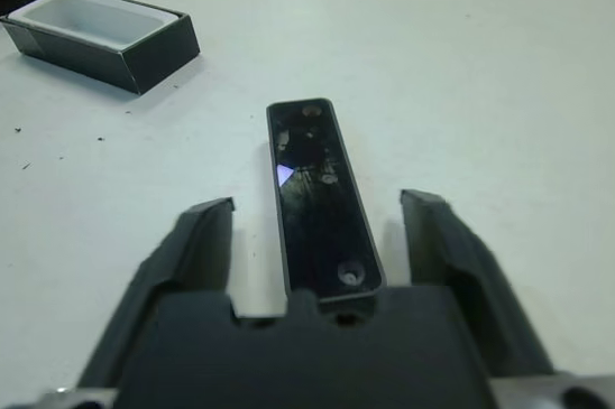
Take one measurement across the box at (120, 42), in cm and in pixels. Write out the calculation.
Physical size ≈ 11.0 cm
Opposite edges: (8, 15), (190, 60)
Apparent size = √((190 − 8)² + (60 − 15)²) = 187 px
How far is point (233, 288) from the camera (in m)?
0.11
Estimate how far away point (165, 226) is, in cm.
12.0
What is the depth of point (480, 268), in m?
0.07
